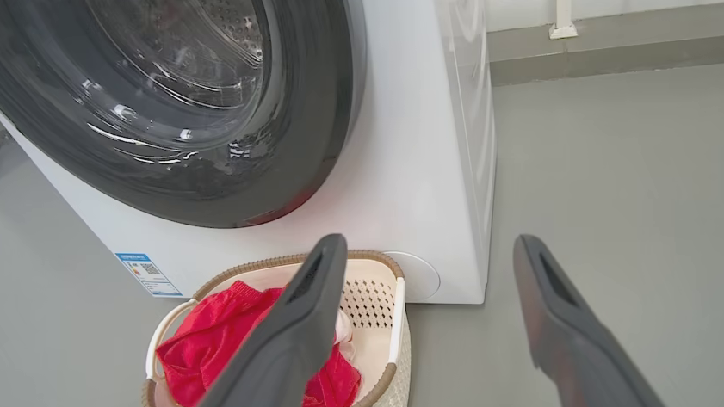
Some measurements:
Question: Given the spot at [707, 261] and the spot at [490, 27], return the one farther from the camera.
A: the spot at [707, 261]
B: the spot at [490, 27]
Answer: B

Question: Depth of the spot at [157, 255] from the viewer?
A: 36.5 cm
B: 73.6 cm
C: 148.3 cm
Answer: B

Question: Which lies at a shorter distance from the camera: the spot at [162, 181] or the spot at [650, 81]?
A: the spot at [650, 81]
B: the spot at [162, 181]
Answer: B

Question: What depth does the camera see the spot at [196, 333] at?
A: 54.5 cm
B: 28.1 cm
C: 106.0 cm
Answer: A

Question: Is the spot at [337, 124] at less than 19 cm from the camera?
A: Yes
B: No
Answer: B

